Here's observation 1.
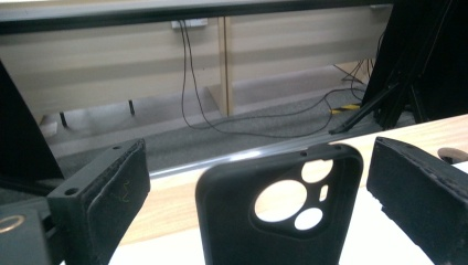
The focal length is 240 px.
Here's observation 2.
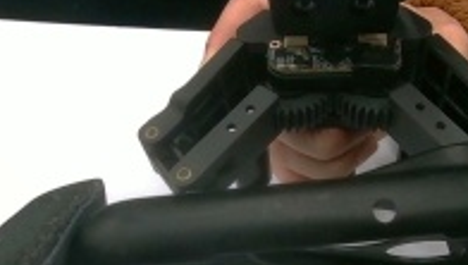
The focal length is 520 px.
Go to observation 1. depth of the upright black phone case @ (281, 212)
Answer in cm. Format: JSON {"value_cm": 26.6}
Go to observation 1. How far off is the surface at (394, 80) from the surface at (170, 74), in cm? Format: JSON {"value_cm": 125.0}
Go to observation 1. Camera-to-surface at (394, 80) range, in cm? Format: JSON {"value_cm": 133.6}
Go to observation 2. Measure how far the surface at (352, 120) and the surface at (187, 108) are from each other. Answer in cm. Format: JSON {"value_cm": 5.7}
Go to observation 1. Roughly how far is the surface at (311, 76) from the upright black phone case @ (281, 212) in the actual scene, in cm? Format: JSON {"value_cm": 201.6}
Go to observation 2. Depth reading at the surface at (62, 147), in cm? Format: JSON {"value_cm": 34.9}
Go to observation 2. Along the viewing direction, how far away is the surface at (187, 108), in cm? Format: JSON {"value_cm": 17.9}
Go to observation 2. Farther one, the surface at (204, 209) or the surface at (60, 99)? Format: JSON {"value": "surface at (60, 99)"}
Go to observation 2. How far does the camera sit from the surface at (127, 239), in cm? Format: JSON {"value_cm": 7.9}
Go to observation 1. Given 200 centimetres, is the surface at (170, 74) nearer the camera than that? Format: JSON {"value": true}
